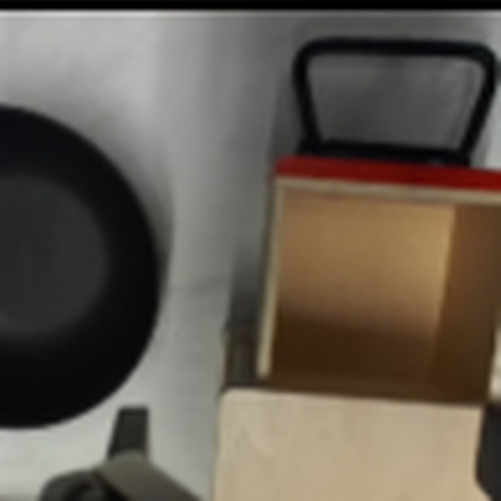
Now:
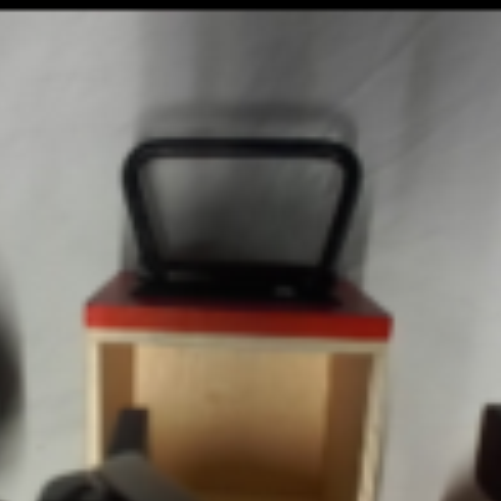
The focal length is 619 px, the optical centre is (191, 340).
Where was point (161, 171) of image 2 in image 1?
[314, 74]
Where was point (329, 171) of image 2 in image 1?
[466, 75]
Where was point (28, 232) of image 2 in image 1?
[192, 127]
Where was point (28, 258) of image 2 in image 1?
[189, 150]
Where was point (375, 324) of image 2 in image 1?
out of view
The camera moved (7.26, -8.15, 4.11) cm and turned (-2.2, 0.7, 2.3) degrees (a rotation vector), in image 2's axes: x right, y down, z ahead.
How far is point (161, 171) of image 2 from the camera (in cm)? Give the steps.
Same point in image 1: (314, 74)
Lens distortion: small
Without the rotation = (314, 74) rotated by (2.2, -0.7, -2.3) degrees = (297, 41)
Shift in x = 297 - 161 = 136 px
Pixels from centre = 297 - 191 = 106 px
Depth = (focal length · move right - pixels from centre · move ahead) / shift = (619 · 7.26 - 106 · 4.11) / 136 = (4493.94 - 435.66) / 136 = 4058.28 / 136 = 29.8 cm
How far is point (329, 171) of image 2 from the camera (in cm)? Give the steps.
Same point in image 1: (466, 75)
Lens distortion: small
Without the rotation = (466, 75) rotated by (2.2, -0.7, -2.3) degrees = (450, 37)
Shift in y = 37 - 171 = -134 px
Pixels from centre = 37 - 340 = -303 px
Depth = (focal length · move down - pixels from centre · move ahead) / shift = (619 · (-8.15) - (-303) · 4.11) / (-134) = (-5044.85 - (-1245.33)) / (-134) = -3799.52 / (-134) = 28.4 cm
